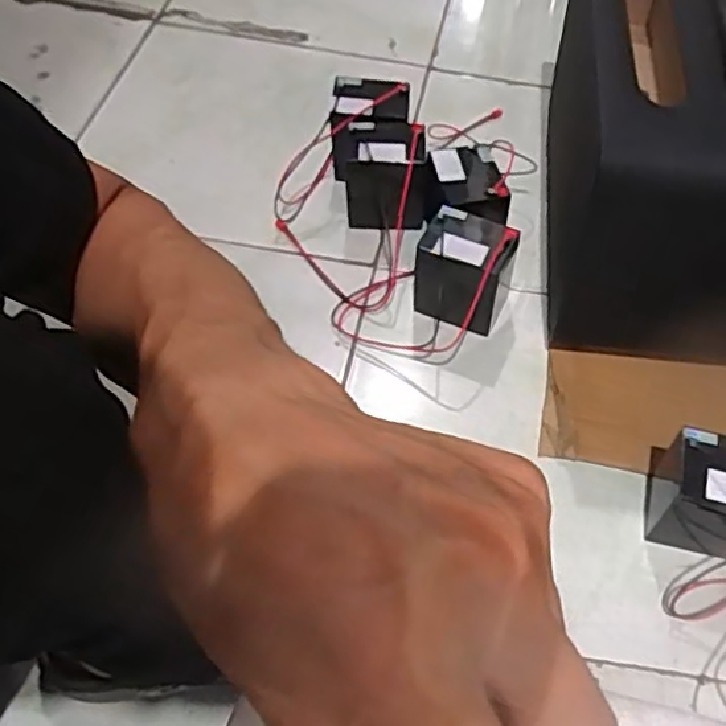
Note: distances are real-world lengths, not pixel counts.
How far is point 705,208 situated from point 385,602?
87.6 cm

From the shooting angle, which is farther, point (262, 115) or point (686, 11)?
point (262, 115)

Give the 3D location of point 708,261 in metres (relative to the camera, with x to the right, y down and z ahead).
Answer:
(0.441, -0.131, 0.902)

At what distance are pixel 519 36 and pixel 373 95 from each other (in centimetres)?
68.7

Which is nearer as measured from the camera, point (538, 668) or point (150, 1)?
point (538, 668)

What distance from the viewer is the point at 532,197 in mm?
921

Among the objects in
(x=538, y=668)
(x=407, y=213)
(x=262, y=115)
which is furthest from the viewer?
(x=262, y=115)

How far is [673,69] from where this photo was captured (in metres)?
0.748

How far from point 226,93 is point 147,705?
0.787 meters

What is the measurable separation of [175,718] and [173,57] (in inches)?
34.13

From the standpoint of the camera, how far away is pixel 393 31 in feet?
3.693

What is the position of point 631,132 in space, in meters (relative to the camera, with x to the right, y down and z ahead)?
(0.229, -0.195, 0.612)

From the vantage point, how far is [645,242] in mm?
941

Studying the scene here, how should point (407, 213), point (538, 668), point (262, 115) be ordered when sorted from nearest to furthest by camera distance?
point (538, 668) < point (407, 213) < point (262, 115)

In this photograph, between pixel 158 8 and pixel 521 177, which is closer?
pixel 521 177

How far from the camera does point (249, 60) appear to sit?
3.526 ft

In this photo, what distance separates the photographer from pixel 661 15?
744mm

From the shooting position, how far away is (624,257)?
96.5 cm

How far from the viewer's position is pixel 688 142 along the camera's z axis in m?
0.593

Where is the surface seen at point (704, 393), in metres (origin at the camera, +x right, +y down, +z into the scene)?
(0.372, 0.033, 0.763)

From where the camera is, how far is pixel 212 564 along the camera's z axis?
0.507 ft

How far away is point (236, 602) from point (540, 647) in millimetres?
60

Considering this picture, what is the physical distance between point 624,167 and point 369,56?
60.7cm
